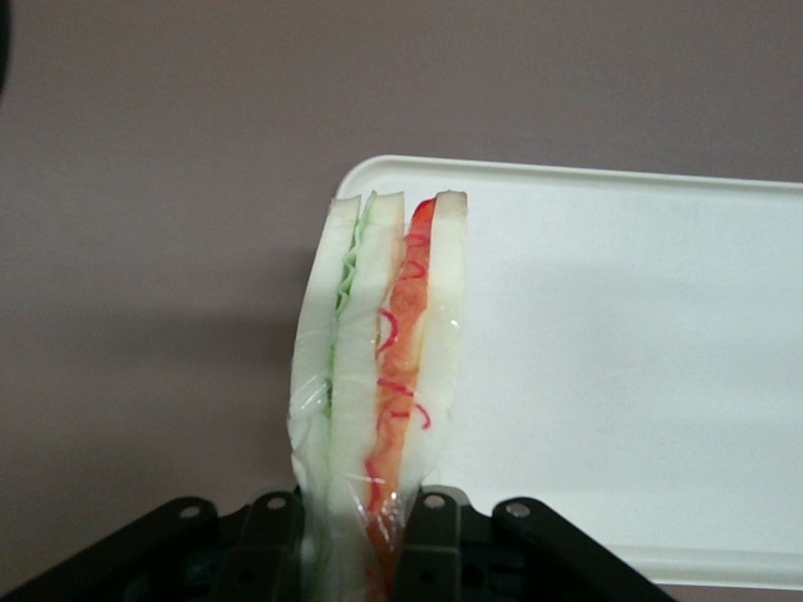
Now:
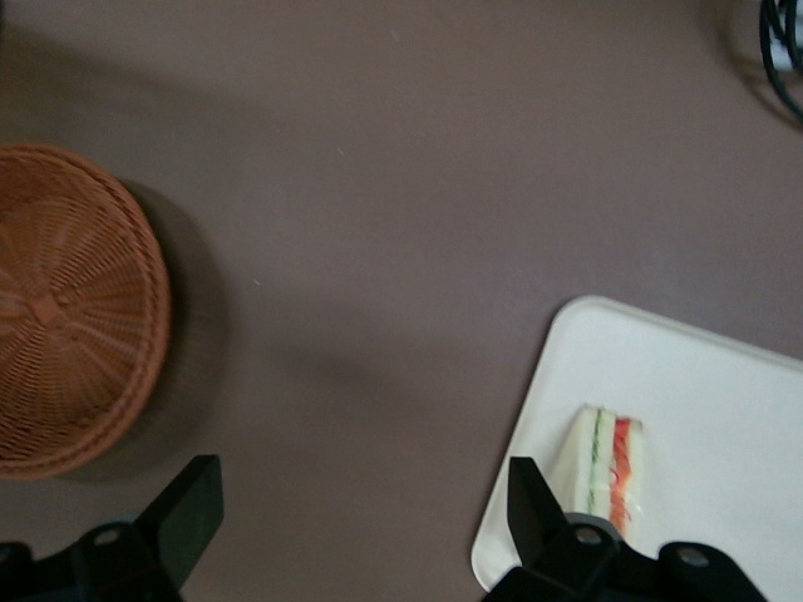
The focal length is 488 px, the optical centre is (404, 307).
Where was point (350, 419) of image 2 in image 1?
[117, 412]
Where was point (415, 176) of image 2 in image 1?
[100, 59]
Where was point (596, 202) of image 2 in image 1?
[348, 37]
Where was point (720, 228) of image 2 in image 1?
[507, 33]
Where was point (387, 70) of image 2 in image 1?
out of view
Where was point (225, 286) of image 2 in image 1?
out of view
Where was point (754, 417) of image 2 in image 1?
[603, 256]
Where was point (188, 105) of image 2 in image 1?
out of view
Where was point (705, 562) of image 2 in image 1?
on the gripper
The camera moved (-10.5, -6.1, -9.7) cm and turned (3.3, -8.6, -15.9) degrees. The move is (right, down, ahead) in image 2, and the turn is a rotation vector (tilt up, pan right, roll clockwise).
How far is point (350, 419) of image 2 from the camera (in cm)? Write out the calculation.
Match in image 1: (117, 412)
Lens distortion: small
Corrected for the turn = (117, 412) rotated by (-3.3, 8.6, 15.9) degrees = (186, 364)
Parallax in x = 186 - 350 = -164 px
Pixels from centre = 186 - 404 = -218 px
Depth = (focal length · move right - pixels from centre · move ahead) / parallax = (488 · (-10.5) - (-218) · (-9.7)) / (-164) = (-5124 - 2114.6) / (-164) = -7238.6 / (-164) = 44.1 cm
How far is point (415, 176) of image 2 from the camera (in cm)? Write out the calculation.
Match in image 1: (100, 59)
Lens distortion: small
Corrected for the turn = (100, 59) rotated by (-3.3, 8.6, 15.9) degrees = (266, 51)
Parallax in x = 266 - 415 = -149 px
Pixels from centre = 266 - 404 = -138 px
Depth = (focal length · move right - pixels from centre · move ahead) / parallax = (488 · (-10.5) - (-138) · (-9.7)) / (-149) = (-5124 - 1338.6) / (-149) = -6462.6 / (-149) = 43.4 cm
